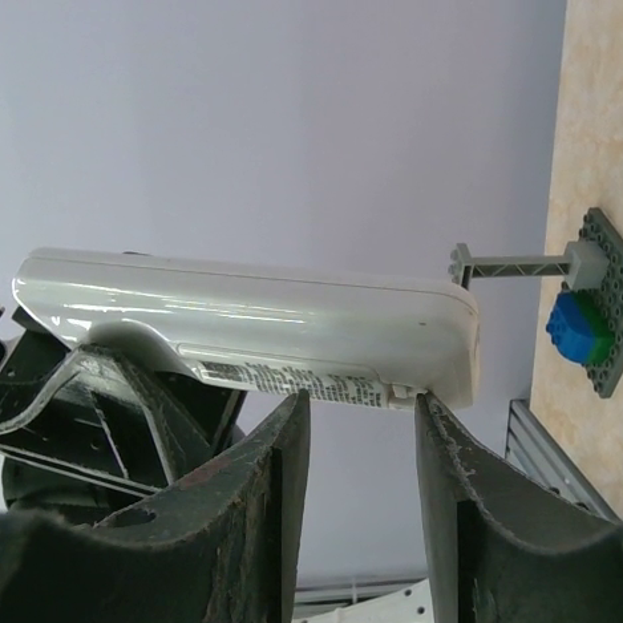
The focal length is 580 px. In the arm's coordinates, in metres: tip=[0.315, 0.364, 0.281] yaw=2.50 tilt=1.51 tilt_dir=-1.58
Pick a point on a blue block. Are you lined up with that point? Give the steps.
Blue block: at (570, 331)
Spot straight below the gripper: (362, 401)
Error right in the image ≈ -0.338 m (measured in the arm's xy plane; from this camera angle, the point appears right of the landing spot)
Error up in the image ≈ 0.037 m
Image right, in the arm's axes = (cos(yaw), sin(yaw)) = (cos(2.50), sin(2.50)) = (-0.801, 0.598)
Image up, in the arm's axes = (-sin(yaw), cos(yaw)) = (-0.598, -0.801)
Move = error right · image right + error up · image up = -0.338 · (-0.801, 0.598) + 0.037 · (-0.598, -0.801) = (0.249, -0.232) m
Target = tip + move = (0.315, 0.364) + (0.249, -0.232) = (0.564, 0.132) m
Distance to move = √(0.249² + (-0.232)²) = 0.340 m
Lined up (within 0.02 m)? 0.340 ≥ 0.02, so no
